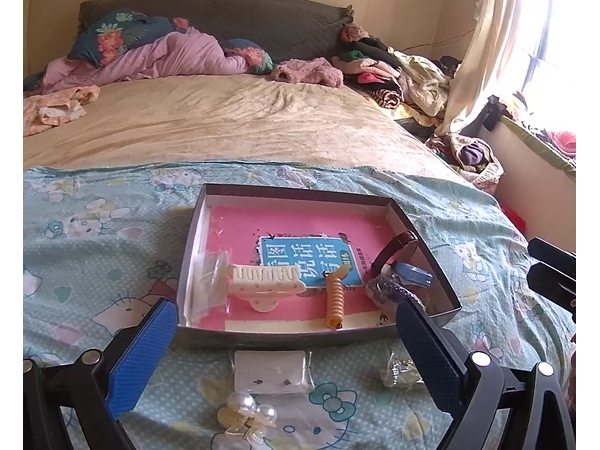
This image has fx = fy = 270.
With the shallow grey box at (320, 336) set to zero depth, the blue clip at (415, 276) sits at 8 cm.
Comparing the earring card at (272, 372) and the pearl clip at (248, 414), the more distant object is the earring card.
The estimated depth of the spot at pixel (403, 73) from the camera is 159 cm.
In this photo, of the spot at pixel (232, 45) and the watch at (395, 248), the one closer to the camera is the watch at (395, 248).
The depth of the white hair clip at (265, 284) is 25 cm.
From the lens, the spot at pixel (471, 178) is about 135 cm away.
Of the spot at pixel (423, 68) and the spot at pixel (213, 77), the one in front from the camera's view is the spot at pixel (213, 77).
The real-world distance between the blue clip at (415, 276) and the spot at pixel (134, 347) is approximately 30 cm.
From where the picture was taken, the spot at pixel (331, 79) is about 138 cm away.
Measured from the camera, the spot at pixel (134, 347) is 6 cm away.
